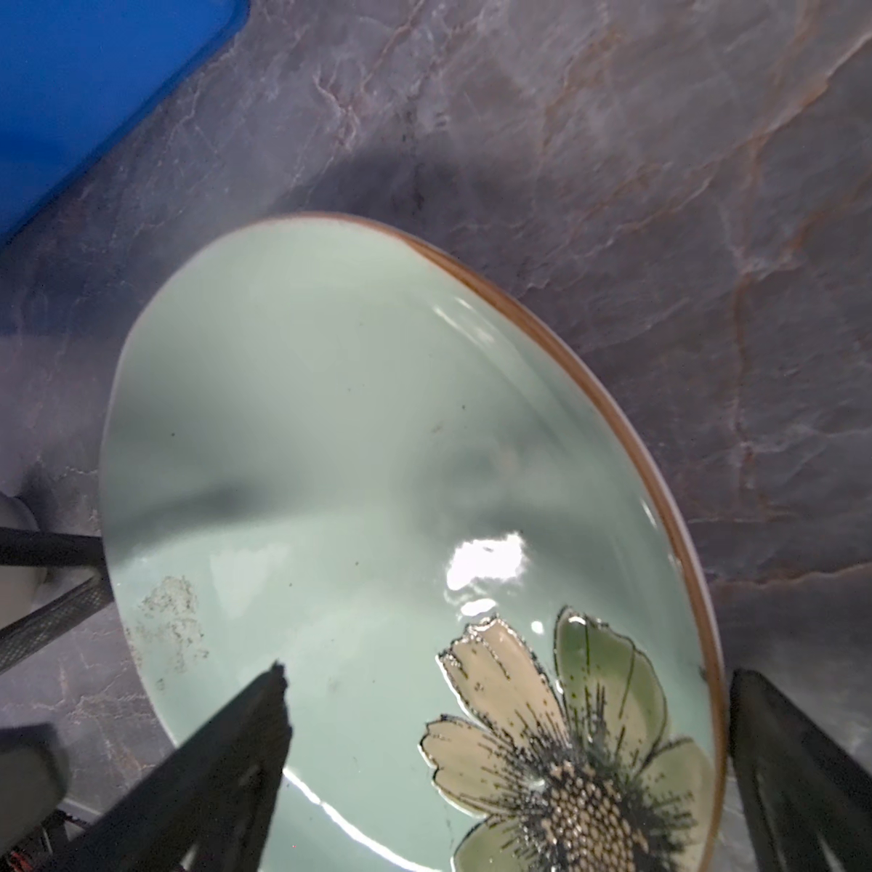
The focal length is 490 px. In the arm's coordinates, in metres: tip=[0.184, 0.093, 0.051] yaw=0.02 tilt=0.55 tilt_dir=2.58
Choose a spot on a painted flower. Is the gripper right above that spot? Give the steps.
Painted flower: at (563, 754)
Where the gripper would land: (551, 627)
Offset right in the picture ≈ 0.005 m
Offset up in the picture ≈ -0.028 m
Picture right, in the arm's axes = (cos(yaw), sin(yaw)) = (cos(0.02), sin(0.02)) = (1.000, 0.020)
Picture up, in the arm's axes = (-sin(yaw), cos(yaw)) = (-0.020, 1.000)
Move = offset right * picture right + offset up * picture up = 0.005 * (1.000, 0.020) + (-0.028) * (-0.020, 1.000) = (0.006, -0.028) m
Goal = tip + move = (0.184, 0.093) + (0.006, -0.028) = (0.190, 0.065) m
Distance to move = sqrt(0.006^2 + (-0.028)^2) = 0.029 m
Lined up (within 0.02 m)? 0.029 >= 0.02, so no
